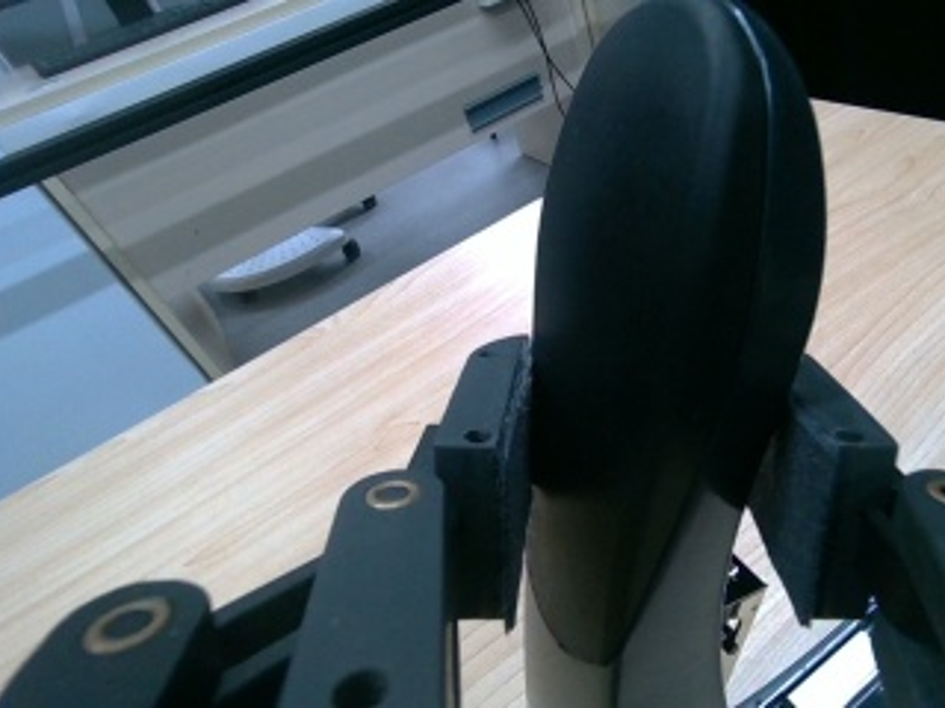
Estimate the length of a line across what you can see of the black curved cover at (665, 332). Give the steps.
Real span ≈ 3.7 cm
Endpoints: (536, 324), (804, 341)
Span in the image = √((804 - 536)² + (341 - 324)²) = 269 px
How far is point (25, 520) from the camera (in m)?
0.443
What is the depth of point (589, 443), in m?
0.087
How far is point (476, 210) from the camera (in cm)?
198.0
